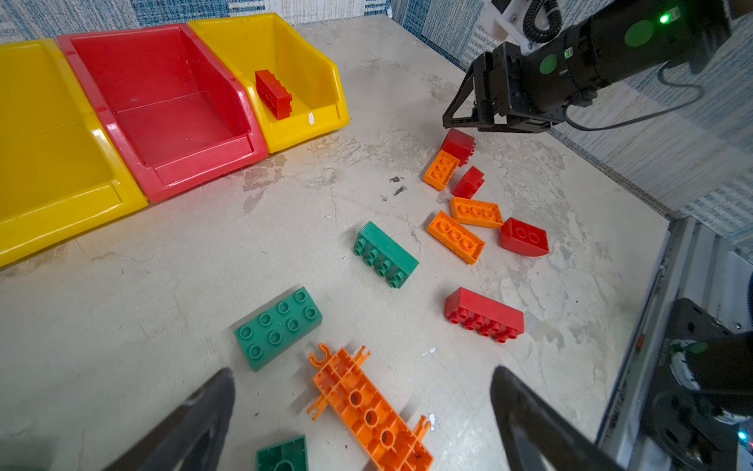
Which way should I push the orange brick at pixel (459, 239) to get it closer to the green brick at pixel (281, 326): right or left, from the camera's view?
left
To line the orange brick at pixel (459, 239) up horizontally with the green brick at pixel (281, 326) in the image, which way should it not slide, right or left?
right
